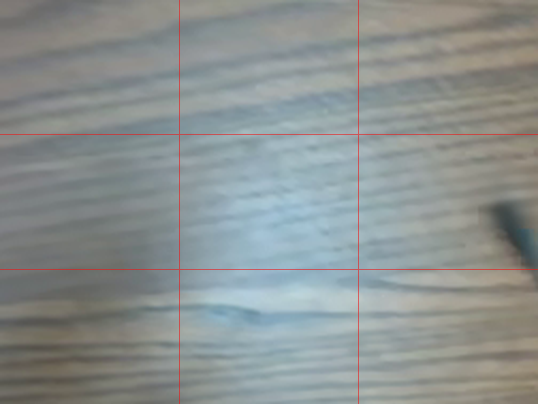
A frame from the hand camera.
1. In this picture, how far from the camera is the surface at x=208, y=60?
Approx. 29.8 cm
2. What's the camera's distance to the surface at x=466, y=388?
Approx. 29.4 cm
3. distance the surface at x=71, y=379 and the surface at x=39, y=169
Approx. 7.9 cm
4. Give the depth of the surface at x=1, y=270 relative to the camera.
Approx. 27.7 cm
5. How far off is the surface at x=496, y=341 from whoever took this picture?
Approx. 29.8 cm
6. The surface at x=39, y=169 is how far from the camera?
Approx. 28.3 cm
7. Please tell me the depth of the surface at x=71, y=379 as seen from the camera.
Approx. 27.4 cm
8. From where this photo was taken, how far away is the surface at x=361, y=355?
Approx. 29.0 cm
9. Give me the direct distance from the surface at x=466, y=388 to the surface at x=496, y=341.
Approx. 2.6 cm
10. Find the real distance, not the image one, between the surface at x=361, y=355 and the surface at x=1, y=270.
Approx. 14.1 cm
